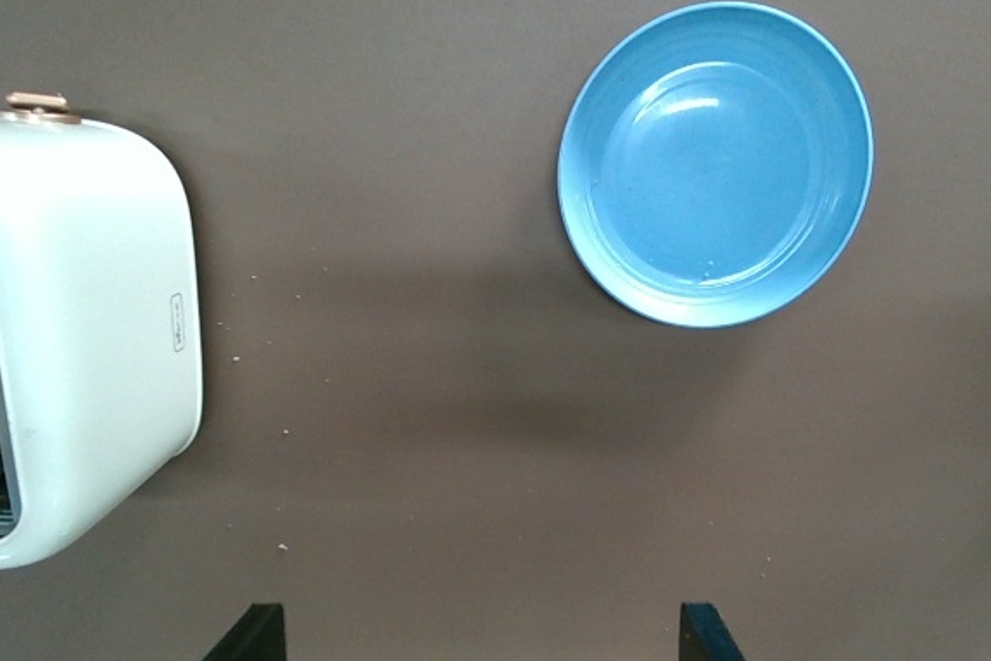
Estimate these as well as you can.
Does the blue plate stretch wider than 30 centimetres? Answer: No.
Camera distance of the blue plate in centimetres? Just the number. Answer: 43.1
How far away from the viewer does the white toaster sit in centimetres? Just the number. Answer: 33.6
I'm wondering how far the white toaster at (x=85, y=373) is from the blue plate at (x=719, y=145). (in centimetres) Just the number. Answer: 38.9
